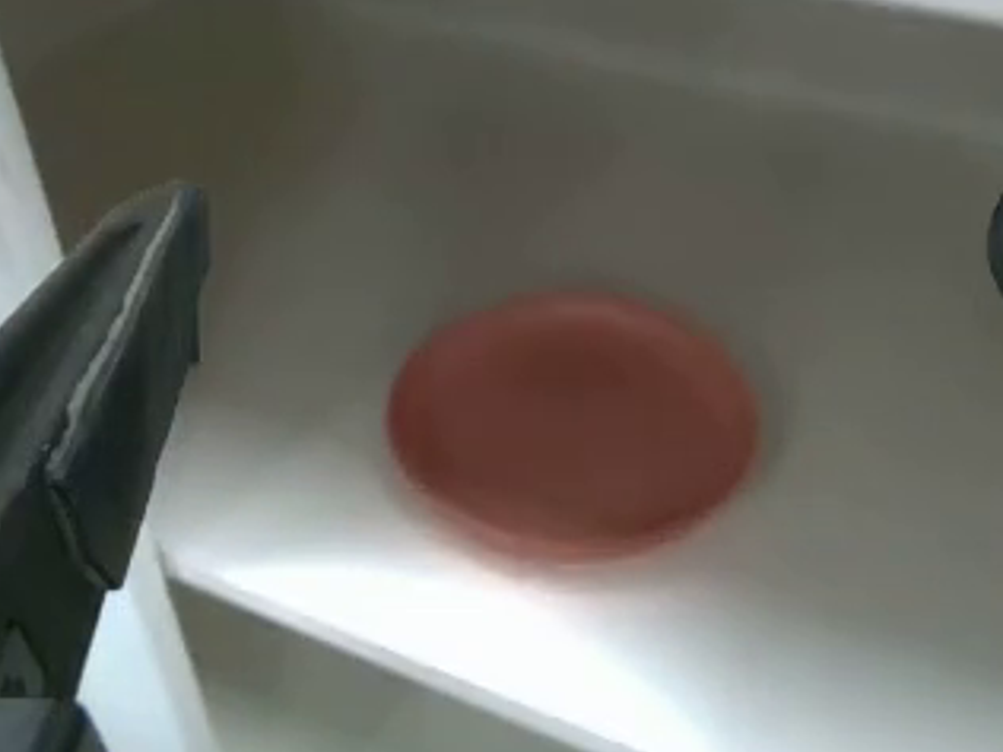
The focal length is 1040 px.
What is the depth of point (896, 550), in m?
0.432
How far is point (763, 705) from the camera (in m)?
0.375
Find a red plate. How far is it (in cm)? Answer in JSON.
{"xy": [572, 423], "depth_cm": 47.5}
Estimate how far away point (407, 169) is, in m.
0.653
